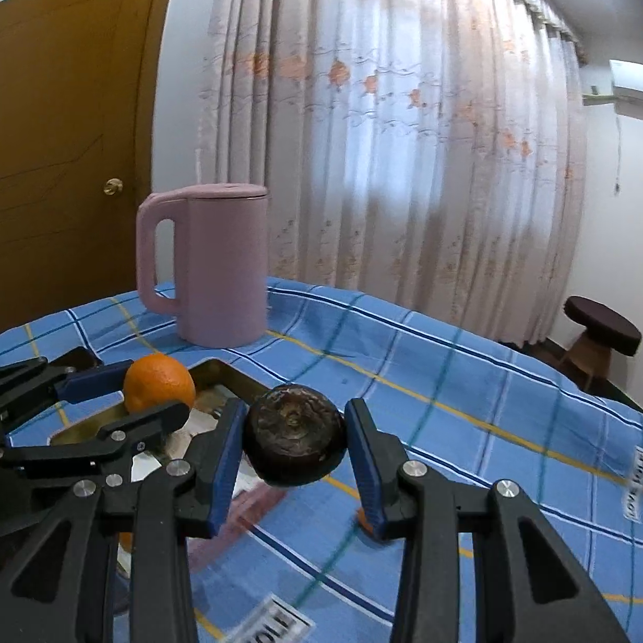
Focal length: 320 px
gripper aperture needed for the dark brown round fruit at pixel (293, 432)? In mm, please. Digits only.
36
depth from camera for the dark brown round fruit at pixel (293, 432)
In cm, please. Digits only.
11
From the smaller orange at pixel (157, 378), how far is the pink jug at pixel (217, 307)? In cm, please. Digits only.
25
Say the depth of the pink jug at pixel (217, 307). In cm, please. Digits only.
42
